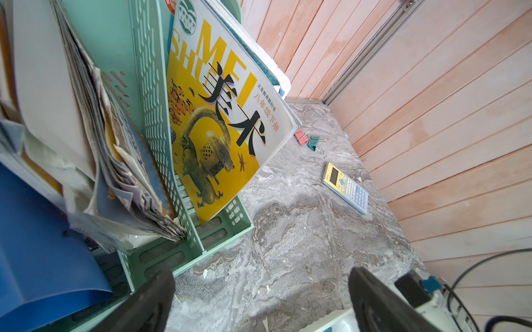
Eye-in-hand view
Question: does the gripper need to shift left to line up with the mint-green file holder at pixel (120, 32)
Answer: Yep

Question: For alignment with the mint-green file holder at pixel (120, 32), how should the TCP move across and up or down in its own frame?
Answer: 6.5 inches to the left, 4.9 inches up

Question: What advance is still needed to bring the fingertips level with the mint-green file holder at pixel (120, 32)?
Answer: 7.9 inches

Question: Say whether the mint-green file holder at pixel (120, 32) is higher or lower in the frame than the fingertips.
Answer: Higher

